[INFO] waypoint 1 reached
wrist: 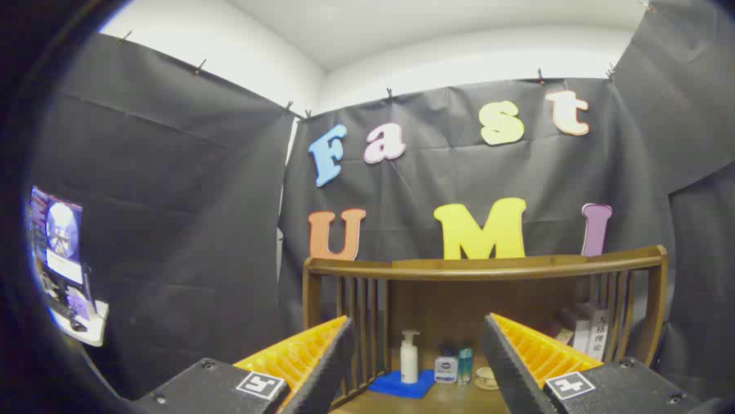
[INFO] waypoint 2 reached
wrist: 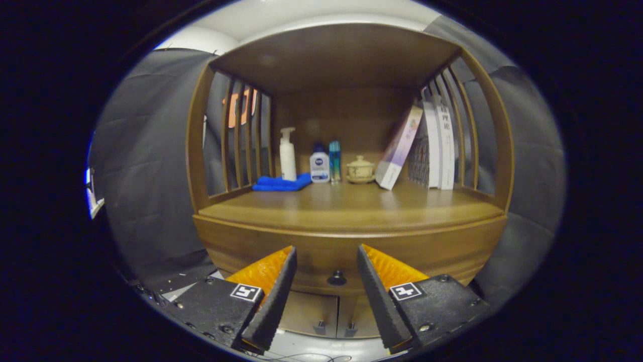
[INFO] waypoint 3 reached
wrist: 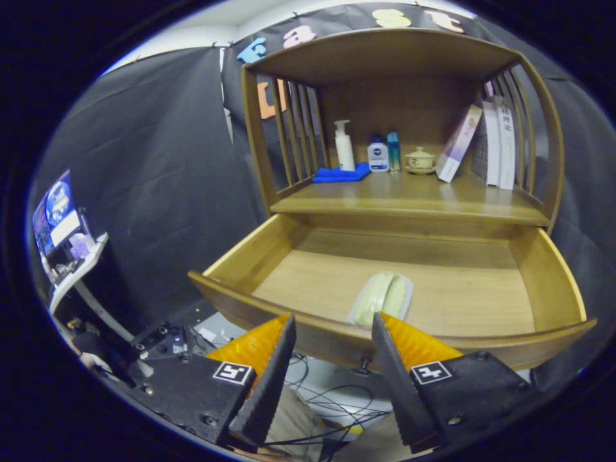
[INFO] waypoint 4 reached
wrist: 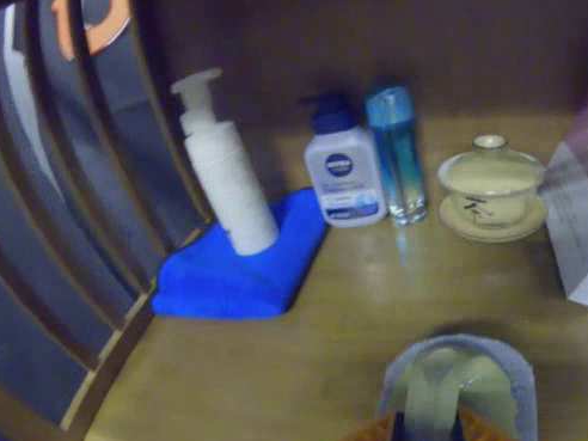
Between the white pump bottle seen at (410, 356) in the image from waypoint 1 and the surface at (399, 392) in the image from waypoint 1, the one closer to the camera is the surface at (399, 392) in the image from waypoint 1.
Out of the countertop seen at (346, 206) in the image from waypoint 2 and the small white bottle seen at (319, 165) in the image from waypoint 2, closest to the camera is the countertop.
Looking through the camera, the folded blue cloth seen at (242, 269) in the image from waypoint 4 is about 29.9 cm away.
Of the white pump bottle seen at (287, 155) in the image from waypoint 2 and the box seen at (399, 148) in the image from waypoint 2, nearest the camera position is the box.
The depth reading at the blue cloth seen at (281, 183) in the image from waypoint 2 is 40.8 cm.
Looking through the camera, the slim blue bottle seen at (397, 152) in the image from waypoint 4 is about 28.6 cm away.
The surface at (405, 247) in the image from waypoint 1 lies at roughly 98.5 cm from the camera.
